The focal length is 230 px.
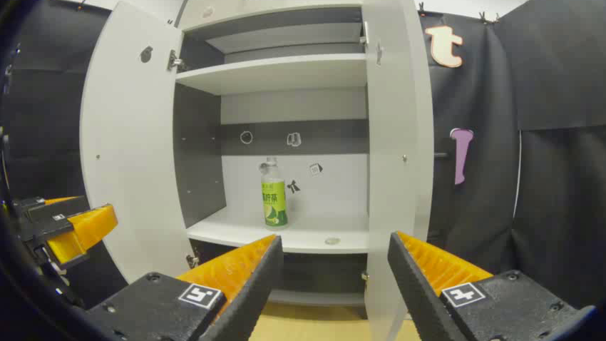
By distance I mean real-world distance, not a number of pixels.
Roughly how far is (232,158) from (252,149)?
0.286 feet

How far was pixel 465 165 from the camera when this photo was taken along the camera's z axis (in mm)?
864

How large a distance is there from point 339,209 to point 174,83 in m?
0.637

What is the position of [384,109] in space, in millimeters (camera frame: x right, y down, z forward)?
(113, -95, 291)

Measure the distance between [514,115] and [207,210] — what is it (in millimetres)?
1400

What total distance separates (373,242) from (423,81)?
1.213 feet

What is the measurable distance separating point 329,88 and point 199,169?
482 mm

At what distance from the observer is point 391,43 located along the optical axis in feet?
0.705

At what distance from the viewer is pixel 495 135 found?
30.99 inches

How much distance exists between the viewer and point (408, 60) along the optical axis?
16.7 cm

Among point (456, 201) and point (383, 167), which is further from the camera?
point (456, 201)

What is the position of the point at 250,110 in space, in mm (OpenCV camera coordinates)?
(-176, -219, 712)

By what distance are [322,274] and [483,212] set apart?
86.5 cm

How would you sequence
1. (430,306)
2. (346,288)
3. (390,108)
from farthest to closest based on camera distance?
(346,288) > (390,108) > (430,306)

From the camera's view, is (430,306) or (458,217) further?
(458,217)

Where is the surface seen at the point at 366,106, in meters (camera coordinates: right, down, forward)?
(0.189, -0.215, 0.636)

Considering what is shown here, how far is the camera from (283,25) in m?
0.498

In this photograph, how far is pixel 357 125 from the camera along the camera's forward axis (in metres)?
0.654

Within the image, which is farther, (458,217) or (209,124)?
(458,217)

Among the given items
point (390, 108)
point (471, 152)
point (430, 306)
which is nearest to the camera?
point (430, 306)

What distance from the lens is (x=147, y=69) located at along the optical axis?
1.222 feet

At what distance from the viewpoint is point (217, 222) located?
2.113 feet

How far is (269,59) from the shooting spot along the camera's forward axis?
0.435 meters
